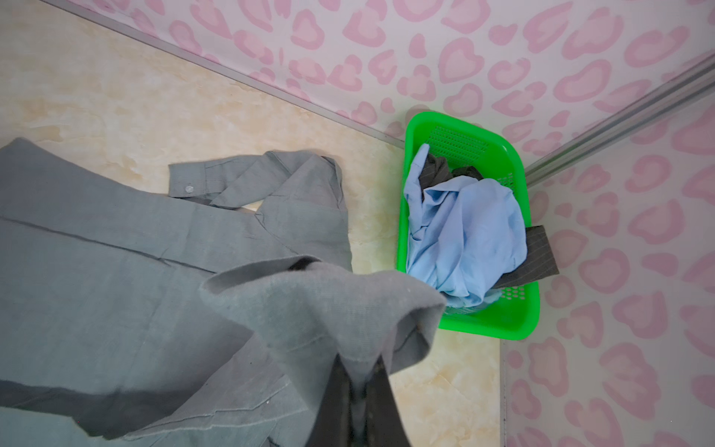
| pixel (365, 124) or pixel (626, 362) farther away | pixel (365, 124) |
| pixel (203, 226) distance from lens | 40.6cm |
| pixel (494, 115) observed depth | 49.2cm |
| pixel (580, 279) distance from lens | 45.2cm |
| distance camera to pixel (336, 143) | 52.8cm |
| Euclidean distance pixel (580, 279) to pixel (336, 143) | 52.0cm |
| estimated 3D distance, pixel (494, 115) to pixel (365, 124) | 26.5cm |
| pixel (245, 157) depth | 46.2cm |
